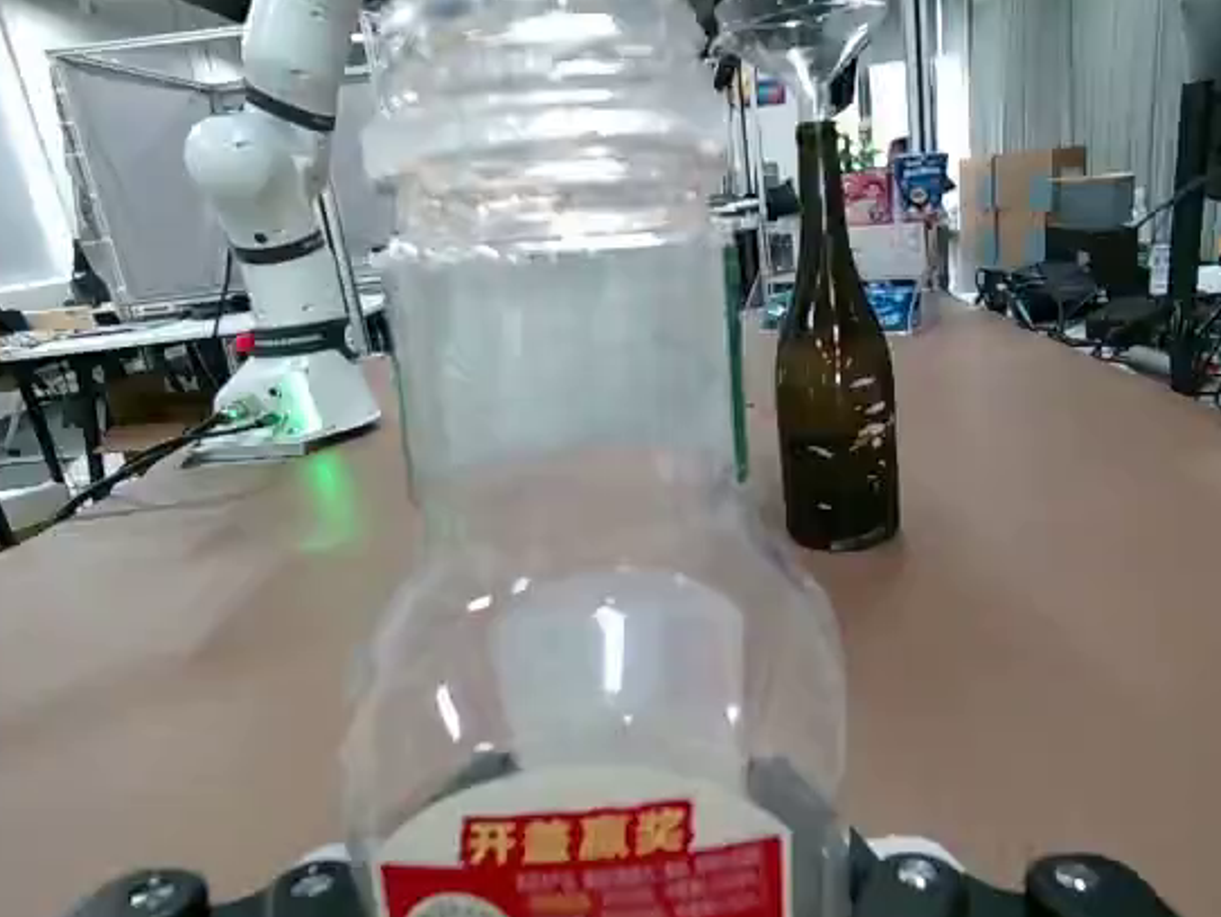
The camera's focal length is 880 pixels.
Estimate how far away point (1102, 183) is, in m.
1.452
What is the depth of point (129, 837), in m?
0.414
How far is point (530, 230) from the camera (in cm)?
10.5
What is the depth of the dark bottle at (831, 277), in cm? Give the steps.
Actual size ≈ 29.3 cm
Edge pixels: (826, 122), (841, 550)
Size in pixels = √((841 − 826)² + (550 − 122)²) = 428 px
Depth = focal length × actual size / size in pixels = 880 × 29.3 / 428 = 60.2 cm
